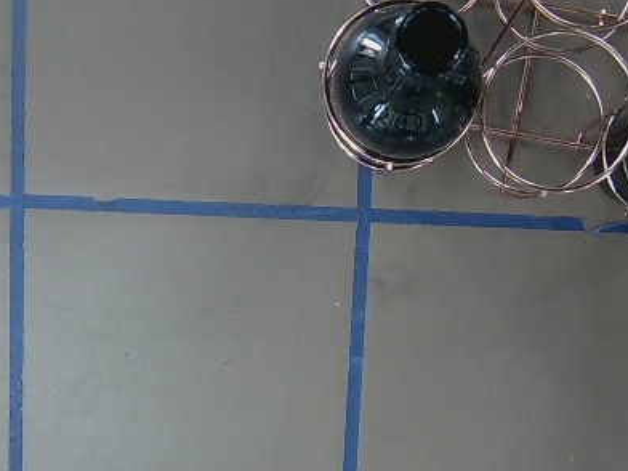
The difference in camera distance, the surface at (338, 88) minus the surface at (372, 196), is -15.4 cm.
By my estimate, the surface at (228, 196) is 52.4 cm from the camera.
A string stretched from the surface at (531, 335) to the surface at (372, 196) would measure 14.9 cm.
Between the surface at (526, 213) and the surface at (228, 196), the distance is 20.8 cm.
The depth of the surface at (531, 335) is 51.6 cm.
